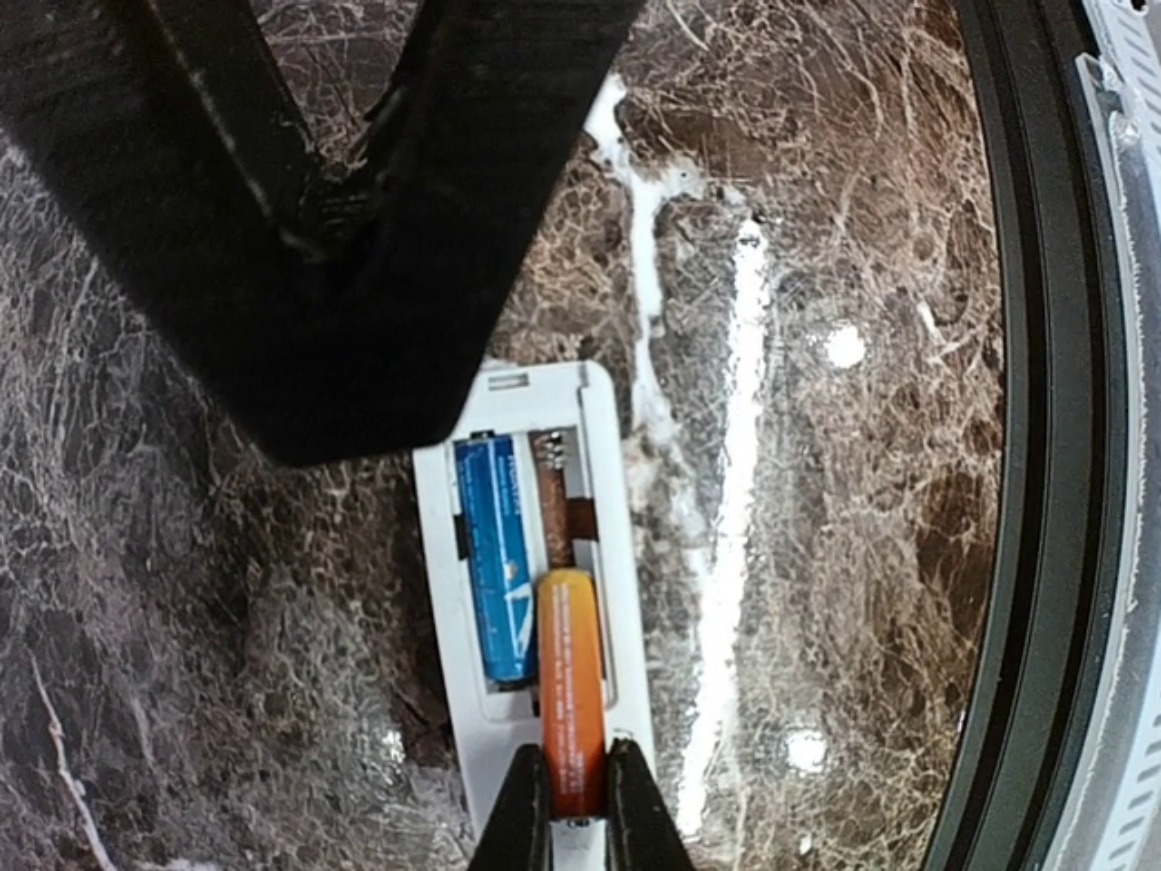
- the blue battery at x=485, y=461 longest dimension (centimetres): 4
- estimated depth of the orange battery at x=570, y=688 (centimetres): 9
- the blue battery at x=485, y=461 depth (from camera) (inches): 4
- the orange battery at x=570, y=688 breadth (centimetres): 1
